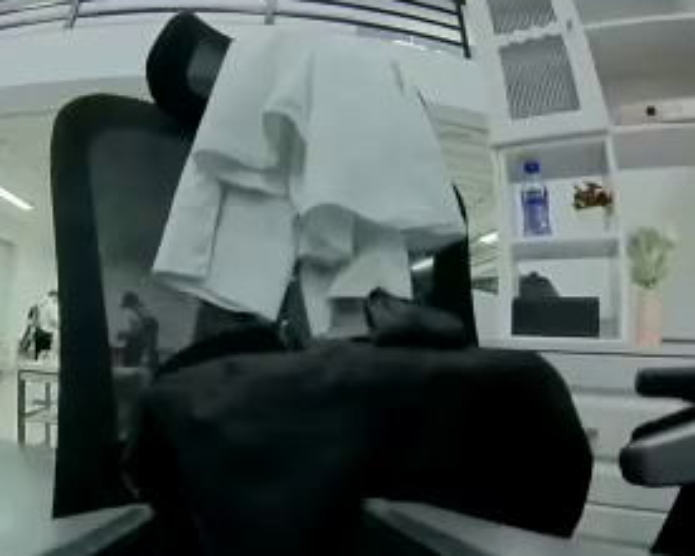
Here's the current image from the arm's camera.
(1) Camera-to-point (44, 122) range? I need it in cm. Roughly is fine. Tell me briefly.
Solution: The depth is 264 cm.
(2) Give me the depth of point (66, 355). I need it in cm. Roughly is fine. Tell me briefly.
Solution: The camera is 23 cm from point (66, 355).
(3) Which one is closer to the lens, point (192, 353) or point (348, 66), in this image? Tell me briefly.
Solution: It's point (192, 353).
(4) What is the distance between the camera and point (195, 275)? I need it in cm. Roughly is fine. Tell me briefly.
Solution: It's roughly 29 cm from the lens.
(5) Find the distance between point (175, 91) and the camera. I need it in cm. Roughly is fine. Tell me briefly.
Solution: Point (175, 91) sits about 37 cm away.
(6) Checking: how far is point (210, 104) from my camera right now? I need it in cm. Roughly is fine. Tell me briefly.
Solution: About 32 cm.
